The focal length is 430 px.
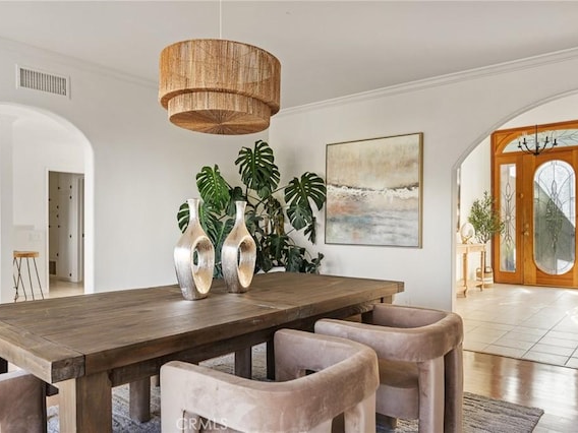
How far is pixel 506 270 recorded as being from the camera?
789 centimetres

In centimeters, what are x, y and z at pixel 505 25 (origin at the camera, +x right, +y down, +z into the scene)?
(153, -135, 304)

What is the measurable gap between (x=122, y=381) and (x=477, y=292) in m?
6.69

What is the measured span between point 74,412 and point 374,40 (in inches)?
120

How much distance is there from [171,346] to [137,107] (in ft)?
10.8

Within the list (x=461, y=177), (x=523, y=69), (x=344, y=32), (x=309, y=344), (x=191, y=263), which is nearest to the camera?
(x=309, y=344)

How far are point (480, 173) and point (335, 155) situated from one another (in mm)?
4246

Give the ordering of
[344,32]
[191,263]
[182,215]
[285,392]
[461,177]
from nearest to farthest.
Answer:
[285,392], [191,263], [344,32], [182,215], [461,177]

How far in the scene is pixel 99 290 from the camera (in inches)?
153

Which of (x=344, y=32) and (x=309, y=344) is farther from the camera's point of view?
(x=344, y=32)

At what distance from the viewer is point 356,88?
4.52m

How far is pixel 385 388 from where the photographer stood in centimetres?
189

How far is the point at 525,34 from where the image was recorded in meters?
3.18

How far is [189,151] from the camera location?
4.73 meters

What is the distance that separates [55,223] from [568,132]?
31.3 ft

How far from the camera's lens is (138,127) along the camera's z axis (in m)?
4.24

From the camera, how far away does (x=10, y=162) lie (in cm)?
524

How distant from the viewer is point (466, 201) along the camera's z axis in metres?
7.65

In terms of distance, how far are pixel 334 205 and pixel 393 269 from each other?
1012 millimetres

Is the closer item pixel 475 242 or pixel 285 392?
pixel 285 392

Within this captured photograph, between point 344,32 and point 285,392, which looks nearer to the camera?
point 285,392

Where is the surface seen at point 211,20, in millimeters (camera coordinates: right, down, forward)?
(-535, -1346, 2983)

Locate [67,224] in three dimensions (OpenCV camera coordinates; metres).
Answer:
(-4.26, 0.15, 8.39)
